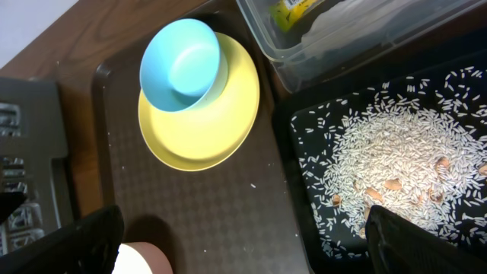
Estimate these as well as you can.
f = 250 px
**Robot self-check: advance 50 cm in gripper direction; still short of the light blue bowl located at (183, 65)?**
no

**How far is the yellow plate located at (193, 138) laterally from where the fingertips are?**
7 cm to the left

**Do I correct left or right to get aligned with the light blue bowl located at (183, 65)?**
left

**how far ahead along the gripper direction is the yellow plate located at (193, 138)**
23 cm

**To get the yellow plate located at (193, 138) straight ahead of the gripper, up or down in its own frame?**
down

